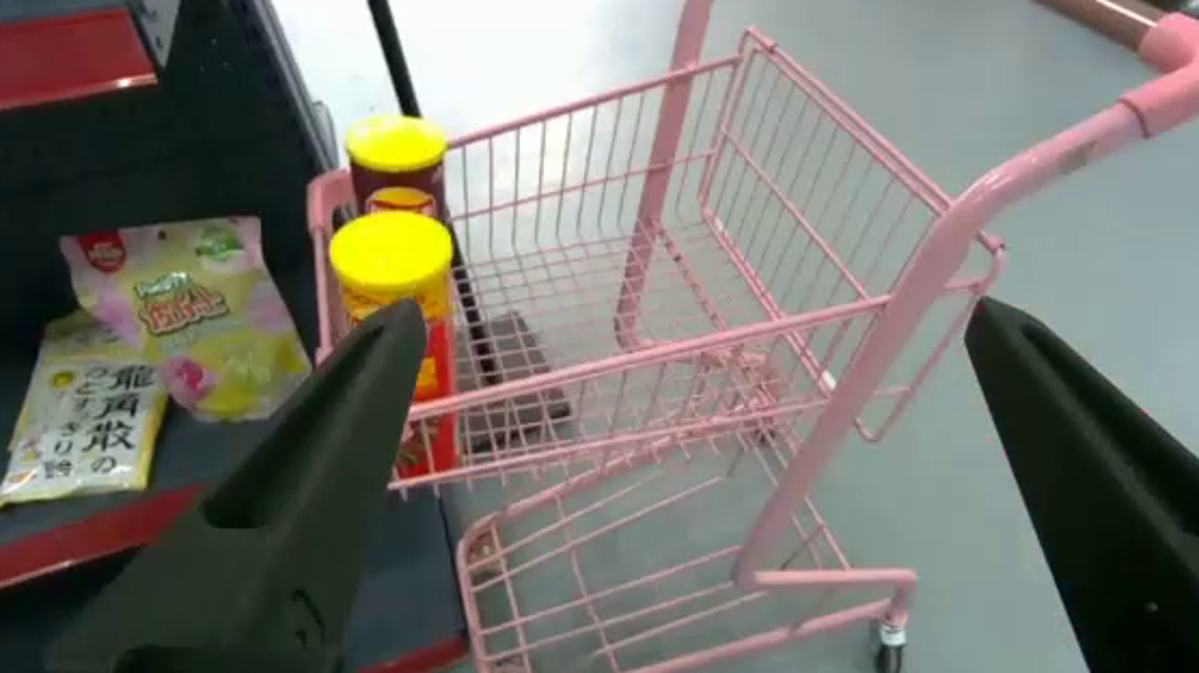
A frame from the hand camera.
Prompt: Teleop here, how wide is the yellow lid at (397,143) so I can set the jaws? Roughly is fine.
Response: 7 cm

Prompt: At what distance from the camera does the cart at (667,581) appear? Roughly is fine.
Response: 109 cm

Prompt: Estimate the real-world distance between the yellow lid at (397,143) and the cart at (667,581). Roughly is fine.
Response: 80 cm

Prompt: What's the distance from my viewpoint to the yellow lid at (397,143)? Roughly is fine.
Response: 50 cm

